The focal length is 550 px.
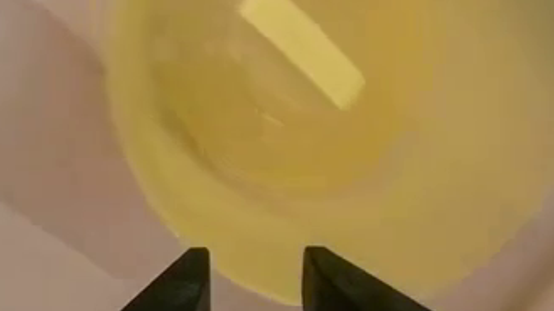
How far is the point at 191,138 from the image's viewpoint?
0.497 ft

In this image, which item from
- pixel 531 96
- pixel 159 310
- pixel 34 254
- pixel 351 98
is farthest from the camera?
pixel 531 96

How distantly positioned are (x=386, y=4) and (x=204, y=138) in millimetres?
66

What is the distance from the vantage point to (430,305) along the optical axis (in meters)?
0.196

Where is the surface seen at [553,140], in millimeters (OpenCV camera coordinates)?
(93, -5, 199)

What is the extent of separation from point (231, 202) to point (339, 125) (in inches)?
1.57

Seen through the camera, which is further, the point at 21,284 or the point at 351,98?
the point at 351,98

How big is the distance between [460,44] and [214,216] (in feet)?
0.303

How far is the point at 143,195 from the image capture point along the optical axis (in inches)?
5.90

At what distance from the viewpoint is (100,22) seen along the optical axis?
0.137 meters

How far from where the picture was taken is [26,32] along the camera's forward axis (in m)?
0.131

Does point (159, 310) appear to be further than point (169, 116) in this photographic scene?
No

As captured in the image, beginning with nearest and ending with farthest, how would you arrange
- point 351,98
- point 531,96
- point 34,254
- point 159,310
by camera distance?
1. point 159,310
2. point 34,254
3. point 351,98
4. point 531,96

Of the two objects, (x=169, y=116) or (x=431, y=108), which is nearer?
(x=169, y=116)

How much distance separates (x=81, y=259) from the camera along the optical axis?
0.483 ft

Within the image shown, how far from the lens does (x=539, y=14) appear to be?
0.609ft

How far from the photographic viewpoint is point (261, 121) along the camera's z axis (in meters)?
0.158

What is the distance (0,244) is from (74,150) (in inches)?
1.29

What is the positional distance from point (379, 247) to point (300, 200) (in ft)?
0.111

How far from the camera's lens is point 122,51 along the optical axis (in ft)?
0.460

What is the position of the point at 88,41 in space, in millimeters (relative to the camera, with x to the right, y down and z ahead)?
(-49, -29, 137)

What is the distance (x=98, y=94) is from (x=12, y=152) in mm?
27

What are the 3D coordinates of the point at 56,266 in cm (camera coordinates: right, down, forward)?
(-6.2, 3.1, 14.5)
